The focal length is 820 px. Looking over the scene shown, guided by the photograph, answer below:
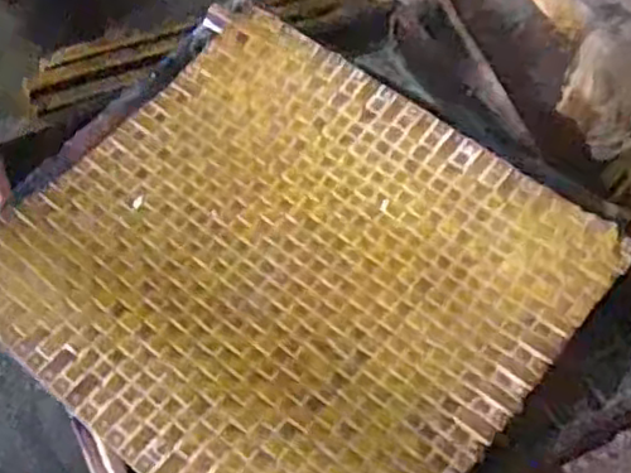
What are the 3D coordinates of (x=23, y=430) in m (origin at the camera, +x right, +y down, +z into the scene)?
(-0.524, 0.348, 1.395)

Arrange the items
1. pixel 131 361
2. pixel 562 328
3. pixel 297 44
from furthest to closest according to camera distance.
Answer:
pixel 297 44 → pixel 562 328 → pixel 131 361

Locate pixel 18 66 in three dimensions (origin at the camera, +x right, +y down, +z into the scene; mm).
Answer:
(-694, -397, 1815)

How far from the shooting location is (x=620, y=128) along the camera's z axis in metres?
1.276

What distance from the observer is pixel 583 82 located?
1.343 meters

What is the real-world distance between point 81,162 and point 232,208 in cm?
17.7

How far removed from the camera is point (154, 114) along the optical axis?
3.031 feet

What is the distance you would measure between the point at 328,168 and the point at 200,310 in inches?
8.79

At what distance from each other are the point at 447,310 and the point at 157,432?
31.4cm

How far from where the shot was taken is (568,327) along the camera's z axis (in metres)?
0.847

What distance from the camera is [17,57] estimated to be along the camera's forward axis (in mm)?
1814

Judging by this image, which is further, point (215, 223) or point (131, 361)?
point (215, 223)

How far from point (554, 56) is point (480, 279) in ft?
2.678

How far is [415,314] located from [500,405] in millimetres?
116

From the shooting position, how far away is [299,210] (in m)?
0.886

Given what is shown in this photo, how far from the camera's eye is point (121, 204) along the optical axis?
0.851m

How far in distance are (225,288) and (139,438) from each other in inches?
7.12

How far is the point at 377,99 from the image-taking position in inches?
37.04

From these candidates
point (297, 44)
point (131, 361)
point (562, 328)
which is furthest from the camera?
point (297, 44)

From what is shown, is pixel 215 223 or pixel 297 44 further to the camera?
pixel 297 44

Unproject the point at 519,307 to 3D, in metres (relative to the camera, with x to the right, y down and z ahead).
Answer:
(0.187, 0.068, 0.846)

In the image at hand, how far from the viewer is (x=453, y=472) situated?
2.439 feet
